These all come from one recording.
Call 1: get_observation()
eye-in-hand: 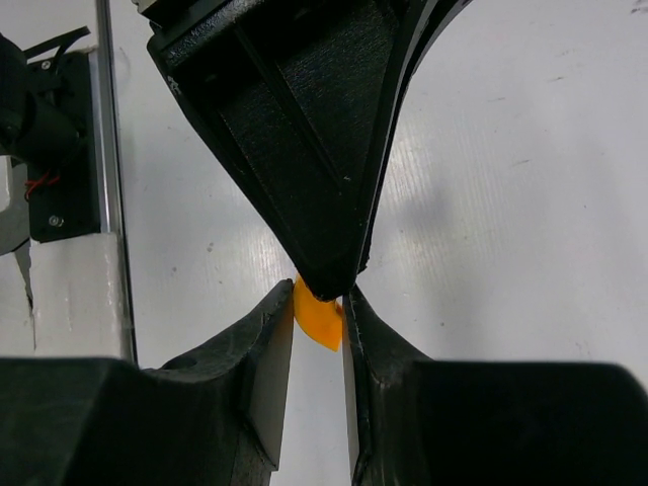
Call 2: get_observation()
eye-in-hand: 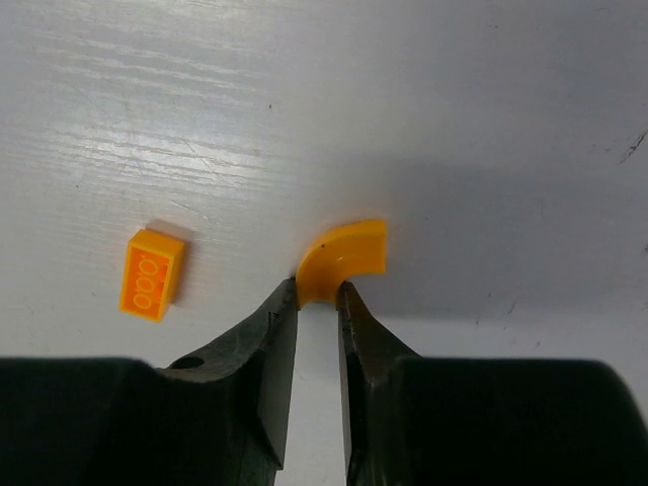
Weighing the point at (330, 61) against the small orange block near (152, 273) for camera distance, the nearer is the point at (330, 61).
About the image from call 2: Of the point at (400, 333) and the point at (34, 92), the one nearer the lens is the point at (34, 92).
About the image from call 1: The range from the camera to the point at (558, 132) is fourteen inches.
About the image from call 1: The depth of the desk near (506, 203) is fourteen inches.
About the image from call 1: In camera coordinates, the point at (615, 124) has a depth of fourteen inches.
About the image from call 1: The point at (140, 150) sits sixteen inches from the camera.
